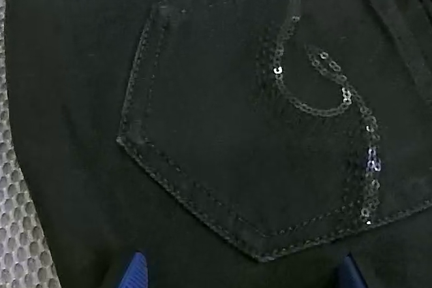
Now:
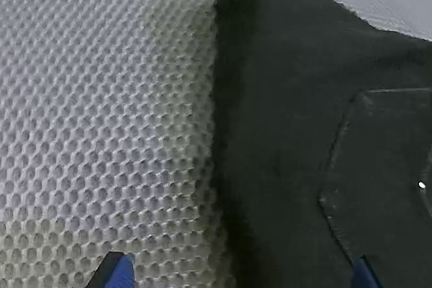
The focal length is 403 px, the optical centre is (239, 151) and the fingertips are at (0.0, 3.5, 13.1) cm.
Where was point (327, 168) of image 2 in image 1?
[123, 101]
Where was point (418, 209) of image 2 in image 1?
[278, 107]
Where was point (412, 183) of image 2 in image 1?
[260, 78]
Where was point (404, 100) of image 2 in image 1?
out of view
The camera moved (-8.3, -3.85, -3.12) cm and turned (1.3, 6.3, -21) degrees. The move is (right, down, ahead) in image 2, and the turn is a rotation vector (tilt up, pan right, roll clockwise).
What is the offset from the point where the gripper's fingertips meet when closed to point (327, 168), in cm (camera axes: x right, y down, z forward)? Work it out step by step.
Same point in image 1: (123, 101)
Lens distortion: small
Corrected for the turn = (123, 101) rotated by (-1.3, -6.3, 21) degrees = (100, 61)
Parallax in x = 100 − 327 = -227 px
Pixels from centre = 100 − 239 = -139 px
Depth = (focal length × move right − pixels from centre × move ahead) / parallax = (403 × (-8.3) − (-139) × (-3.12)) / (-227) = (-3344.9 − 433.68) / (-227) = -3778.58 / (-227) = 16.6 cm
Right of the camera = (x − centre x) × depth / focal length = (327 − 239) × 16.6 / 403 = 3.6 cm
Down from the camera = (y − centre y) × depth / focal length = (168 − 151) × 16.6 / 403 = 0.7 cm
From the fingertips = (right, down, depth) − fingertips = (3.6, 0.7, 16.6) − (0.0, 3.5, 13.1) = (3.6, -2.8, 3.5) cm
Between the fingers? no
